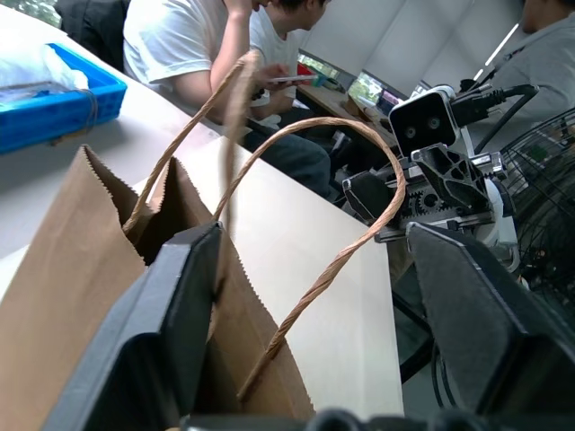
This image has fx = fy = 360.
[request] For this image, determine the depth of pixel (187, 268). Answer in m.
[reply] Roughly 0.073 metres.
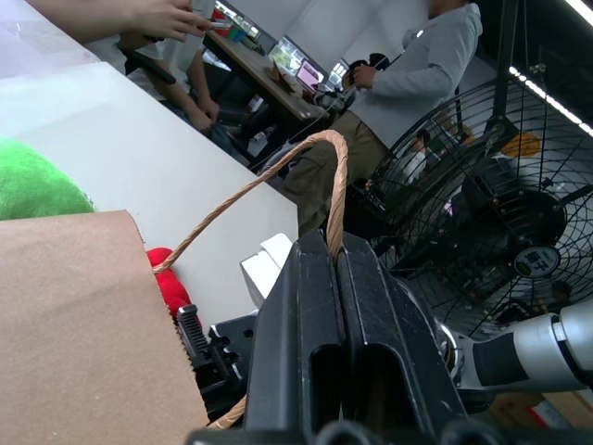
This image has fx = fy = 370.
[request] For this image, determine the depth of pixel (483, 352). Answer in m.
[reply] Roughly 0.310 metres.
